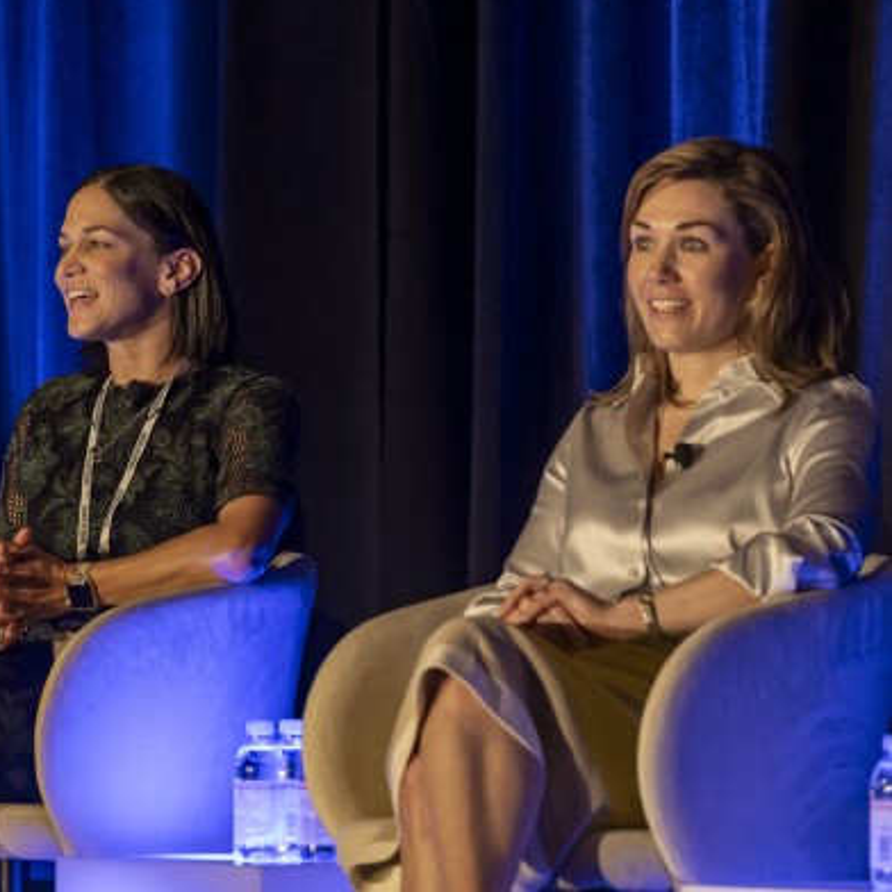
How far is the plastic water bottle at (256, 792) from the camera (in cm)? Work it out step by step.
Edge pixels: (258, 721), (253, 864)
Actual size ≈ 20.7 cm
Size in the image = √((258 - 253)² + (864 - 721)²) = 143 px
Focal length ≈ 5170 px
Distance from the camera = focal length × actual size / size in the image = 5170 × 20.7 / 143 = 748.4 cm
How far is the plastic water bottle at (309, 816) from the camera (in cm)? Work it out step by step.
Edge pixels: (283, 719), (320, 861)
Actual size ≈ 21.7 cm
Size in the image = √((320 - 283)² + (861 - 719)²) = 147 px
Distance from the camera = focal length × actual size / size in the image = 5170 × 21.7 / 147 = 763.2 cm
